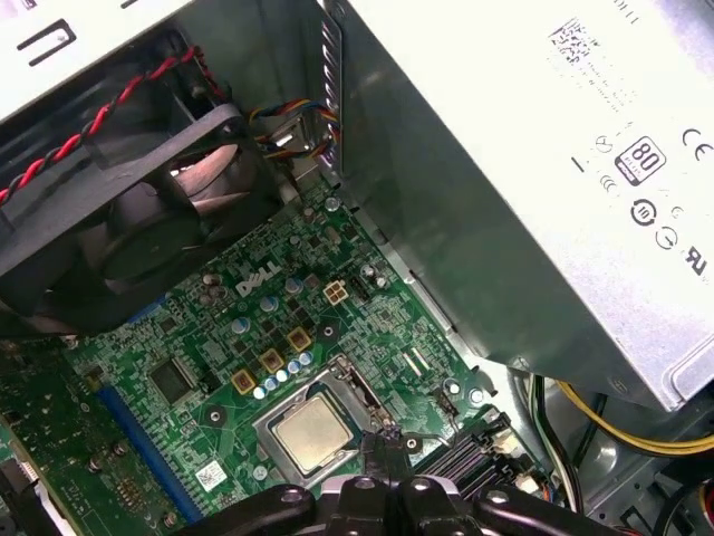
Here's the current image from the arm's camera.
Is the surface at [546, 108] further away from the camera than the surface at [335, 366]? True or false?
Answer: false
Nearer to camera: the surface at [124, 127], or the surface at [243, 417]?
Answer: Pretty sure it's the surface at [124, 127].
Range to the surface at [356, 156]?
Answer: About 7.8in from the camera.
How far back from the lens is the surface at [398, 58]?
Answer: Depth: 4.3in.
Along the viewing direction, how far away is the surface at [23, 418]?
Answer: I'd estimate 6.7in.
